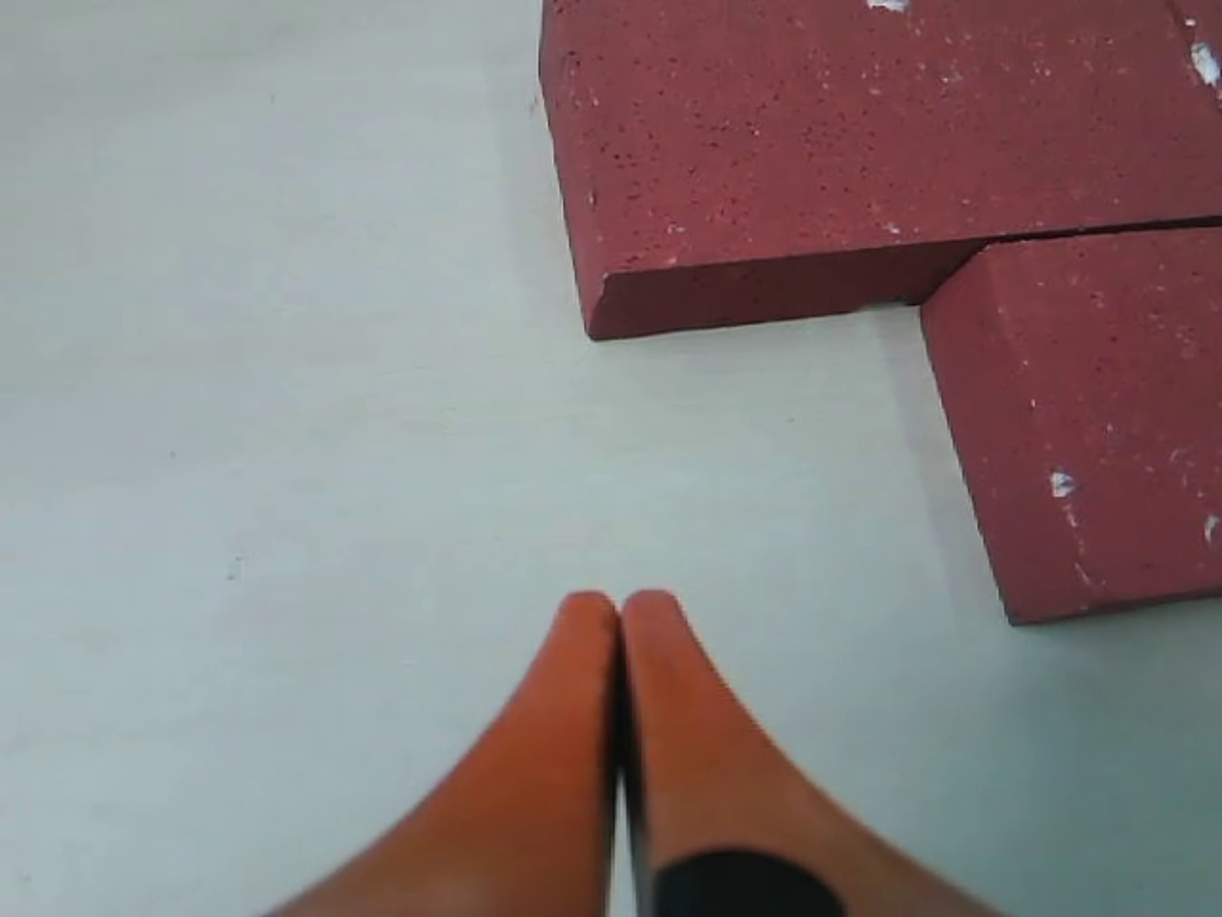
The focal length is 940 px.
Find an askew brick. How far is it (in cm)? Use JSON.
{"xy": [1075, 348], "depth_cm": 29.9}
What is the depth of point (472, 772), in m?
0.077
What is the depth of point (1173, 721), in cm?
31.4
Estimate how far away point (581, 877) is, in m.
0.062
